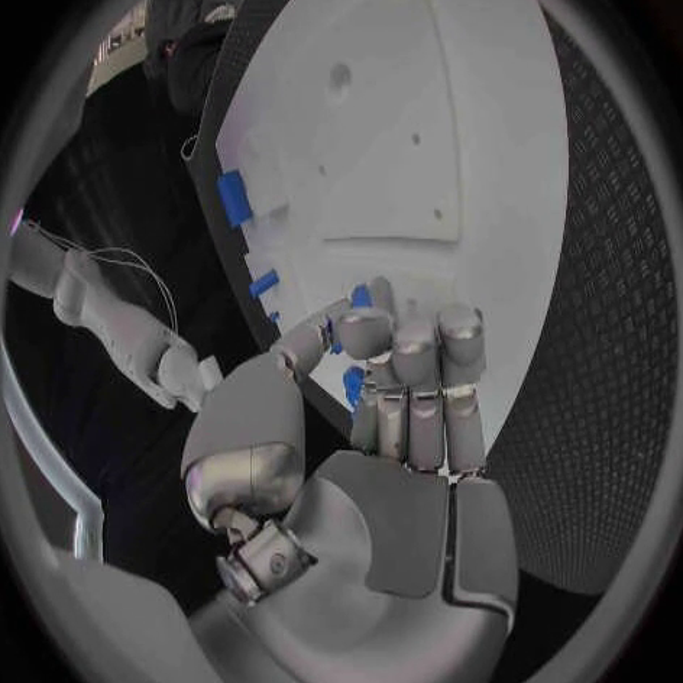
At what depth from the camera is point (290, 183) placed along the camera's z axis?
0.148 m

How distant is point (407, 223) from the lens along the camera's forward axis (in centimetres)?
9.4

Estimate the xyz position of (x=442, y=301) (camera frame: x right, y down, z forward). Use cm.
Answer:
(5.7, -1.8, 10.1)

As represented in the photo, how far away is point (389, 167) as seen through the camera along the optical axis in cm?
8.4

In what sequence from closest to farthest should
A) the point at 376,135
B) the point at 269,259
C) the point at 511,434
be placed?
the point at 376,135 < the point at 511,434 < the point at 269,259

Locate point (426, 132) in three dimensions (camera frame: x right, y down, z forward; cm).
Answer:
(3.7, -7.5, 6.3)

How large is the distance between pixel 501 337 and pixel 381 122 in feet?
0.368

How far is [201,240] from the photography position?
1.804 ft

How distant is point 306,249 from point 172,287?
678 millimetres

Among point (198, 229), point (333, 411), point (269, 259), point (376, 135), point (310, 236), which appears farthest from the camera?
point (198, 229)

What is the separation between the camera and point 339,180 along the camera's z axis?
10.9 centimetres

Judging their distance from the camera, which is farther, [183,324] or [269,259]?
[183,324]

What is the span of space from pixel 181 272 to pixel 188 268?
30 millimetres

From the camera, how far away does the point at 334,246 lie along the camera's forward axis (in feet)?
0.496

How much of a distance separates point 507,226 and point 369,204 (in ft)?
0.245

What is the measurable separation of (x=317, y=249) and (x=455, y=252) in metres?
0.117

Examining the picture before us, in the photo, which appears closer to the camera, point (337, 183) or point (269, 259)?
point (337, 183)

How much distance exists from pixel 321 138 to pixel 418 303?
0.108 metres

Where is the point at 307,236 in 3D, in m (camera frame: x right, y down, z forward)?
(-0.031, -0.077, 0.169)

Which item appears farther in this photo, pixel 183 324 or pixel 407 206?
pixel 183 324

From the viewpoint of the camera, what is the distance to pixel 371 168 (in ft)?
0.299

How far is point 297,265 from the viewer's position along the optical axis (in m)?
0.206

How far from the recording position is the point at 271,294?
0.278 m
